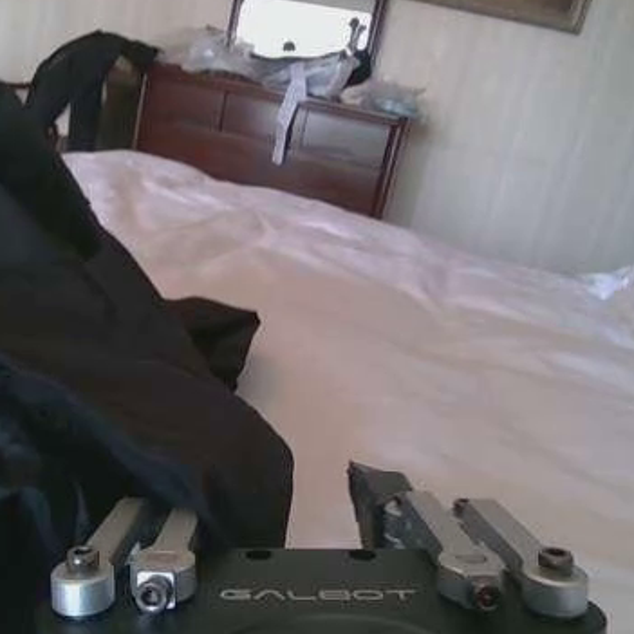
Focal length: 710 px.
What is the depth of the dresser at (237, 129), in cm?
311.6
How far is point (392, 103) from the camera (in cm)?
285.0
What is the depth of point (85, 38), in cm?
283.8
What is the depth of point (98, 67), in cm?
276.2
